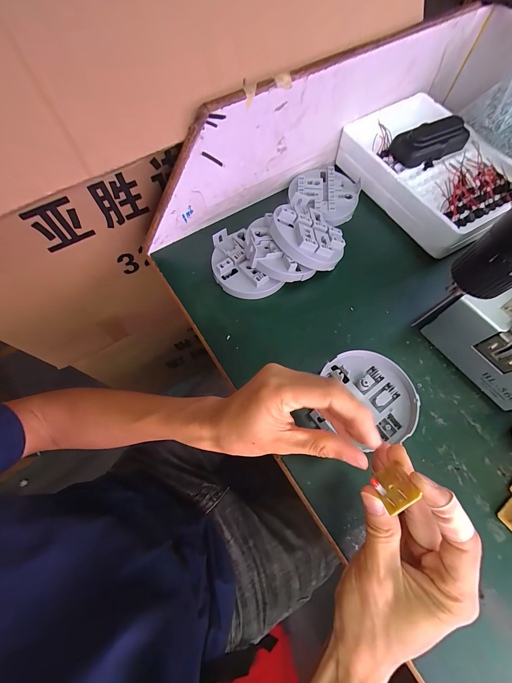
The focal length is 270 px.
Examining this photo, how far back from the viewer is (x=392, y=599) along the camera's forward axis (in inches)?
6.31

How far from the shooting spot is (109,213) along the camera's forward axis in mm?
385

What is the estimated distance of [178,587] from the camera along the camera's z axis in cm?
28.8

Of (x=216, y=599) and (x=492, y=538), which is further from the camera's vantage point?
(x=216, y=599)

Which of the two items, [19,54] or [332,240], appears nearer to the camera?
[19,54]

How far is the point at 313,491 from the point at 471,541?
15.2cm

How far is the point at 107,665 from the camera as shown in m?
0.19

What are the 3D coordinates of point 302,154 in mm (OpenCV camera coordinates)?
(67, -271, 404)

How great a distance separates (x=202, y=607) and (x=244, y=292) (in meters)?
0.42

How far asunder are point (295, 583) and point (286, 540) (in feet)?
0.19

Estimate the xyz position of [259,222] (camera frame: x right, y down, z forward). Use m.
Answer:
(0.004, -0.156, 0.362)

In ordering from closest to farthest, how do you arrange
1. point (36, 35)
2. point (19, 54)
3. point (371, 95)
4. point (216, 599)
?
1. point (36, 35)
2. point (19, 54)
3. point (216, 599)
4. point (371, 95)

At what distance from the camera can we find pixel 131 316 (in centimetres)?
55.5

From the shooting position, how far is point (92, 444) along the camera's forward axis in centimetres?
29.7

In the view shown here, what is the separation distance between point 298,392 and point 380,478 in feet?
0.28

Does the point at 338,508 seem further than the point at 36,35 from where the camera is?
Yes

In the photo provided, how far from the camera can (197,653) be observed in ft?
0.99

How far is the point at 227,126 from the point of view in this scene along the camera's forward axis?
30.8cm

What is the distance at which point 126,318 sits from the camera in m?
0.55

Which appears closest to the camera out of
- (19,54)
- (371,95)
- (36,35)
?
(36,35)

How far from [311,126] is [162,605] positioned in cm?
59.6

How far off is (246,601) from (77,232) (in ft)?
1.91

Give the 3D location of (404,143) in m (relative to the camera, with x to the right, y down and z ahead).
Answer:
(0.201, -0.266, 0.376)
